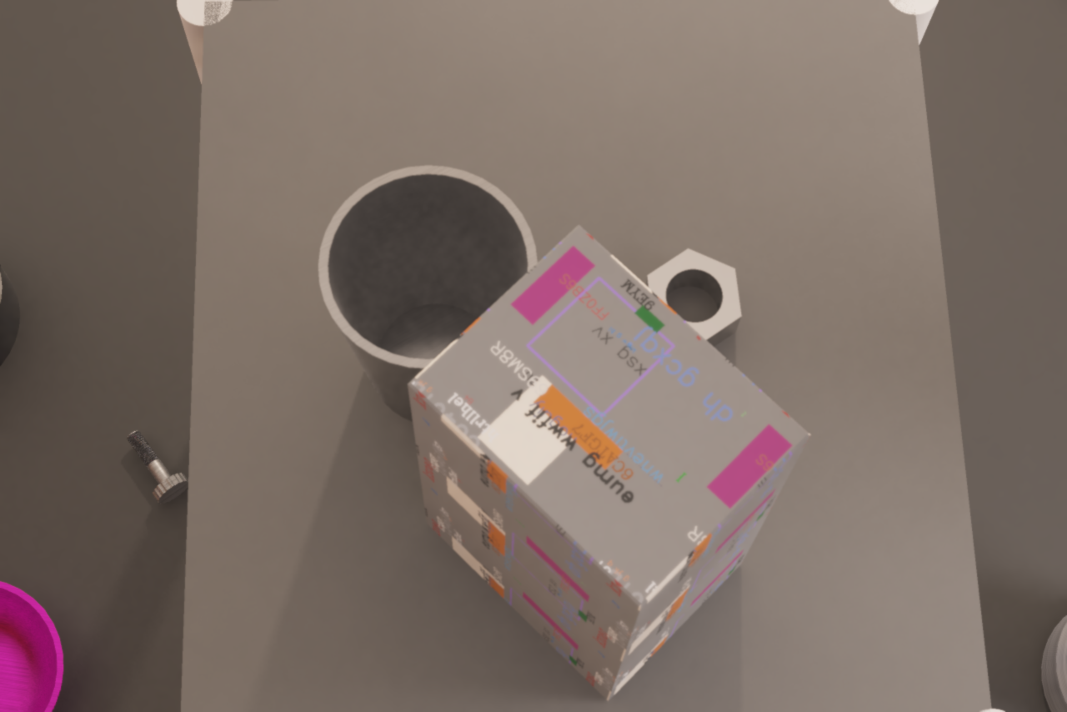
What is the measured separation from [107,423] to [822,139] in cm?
45.2

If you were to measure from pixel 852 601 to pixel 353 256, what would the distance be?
21.2cm

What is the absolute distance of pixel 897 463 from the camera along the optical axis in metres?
0.677

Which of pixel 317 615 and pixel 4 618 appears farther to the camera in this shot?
pixel 4 618

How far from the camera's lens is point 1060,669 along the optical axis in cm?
93.0

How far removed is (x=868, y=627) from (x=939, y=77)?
50.4 centimetres

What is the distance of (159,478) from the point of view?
975mm

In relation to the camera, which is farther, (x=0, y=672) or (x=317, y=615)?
(x=0, y=672)

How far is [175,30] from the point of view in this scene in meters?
1.077

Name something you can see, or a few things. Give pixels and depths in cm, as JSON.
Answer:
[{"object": "nut", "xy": [707, 280], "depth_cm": 68.8}, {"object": "box", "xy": [596, 458], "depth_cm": 51.3}]

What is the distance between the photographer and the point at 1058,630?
95.0 centimetres

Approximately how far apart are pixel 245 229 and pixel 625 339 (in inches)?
8.90

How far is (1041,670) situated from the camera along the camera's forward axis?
0.959m

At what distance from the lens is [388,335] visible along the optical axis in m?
0.685

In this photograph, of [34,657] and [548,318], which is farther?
[34,657]

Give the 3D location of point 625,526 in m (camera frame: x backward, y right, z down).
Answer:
(-0.507, 0.025, 0.046)

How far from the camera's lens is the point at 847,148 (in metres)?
0.719

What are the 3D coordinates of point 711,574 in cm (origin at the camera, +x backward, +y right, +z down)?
(-59.6, 5.6, 6.9)
